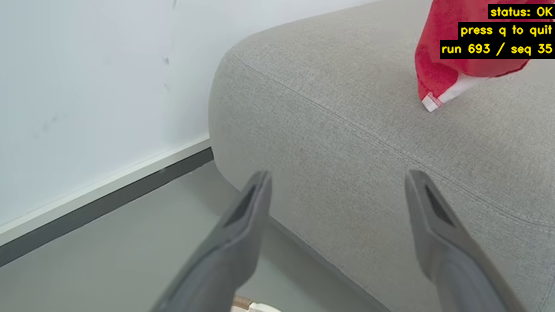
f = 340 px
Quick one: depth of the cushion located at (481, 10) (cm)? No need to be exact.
24 cm
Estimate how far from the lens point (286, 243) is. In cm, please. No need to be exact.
63 cm
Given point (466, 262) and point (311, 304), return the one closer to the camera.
Point (466, 262)
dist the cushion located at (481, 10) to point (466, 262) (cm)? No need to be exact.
25 cm
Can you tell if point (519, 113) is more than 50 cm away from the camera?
Nope
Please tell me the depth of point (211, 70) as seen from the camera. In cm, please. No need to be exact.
68 cm
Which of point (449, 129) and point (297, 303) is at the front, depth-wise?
Point (449, 129)
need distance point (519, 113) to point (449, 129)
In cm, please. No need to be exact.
11 cm
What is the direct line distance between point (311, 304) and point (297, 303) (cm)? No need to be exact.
2 cm
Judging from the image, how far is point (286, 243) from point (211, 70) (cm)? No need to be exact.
36 cm
